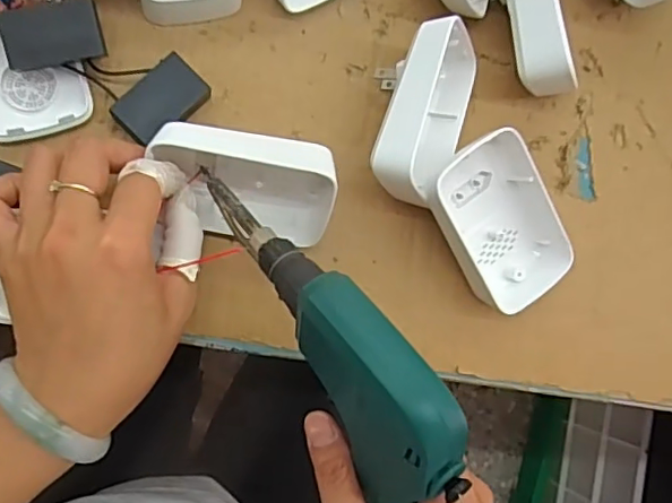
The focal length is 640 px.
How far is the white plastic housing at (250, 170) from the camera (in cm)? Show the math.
Opposite edges: (146, 154), (337, 186)
Physical size ≈ 10.2 cm
Size in the image = √((337 − 146)² + (186 − 154)²) = 194 px
Distance from the camera = focal length × physical size ÷ size in the image = 640 × 10.2 ÷ 194 = 33.6 cm
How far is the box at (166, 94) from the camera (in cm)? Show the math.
Opposite edges: (126, 133), (195, 71)
Physical size ≈ 5.0 cm
Size in the image = √((195 − 126)² + (133 − 71)²) = 93 px
Distance from the camera = focal length × physical size ÷ size in the image = 640 × 5.0 ÷ 93 = 34.4 cm
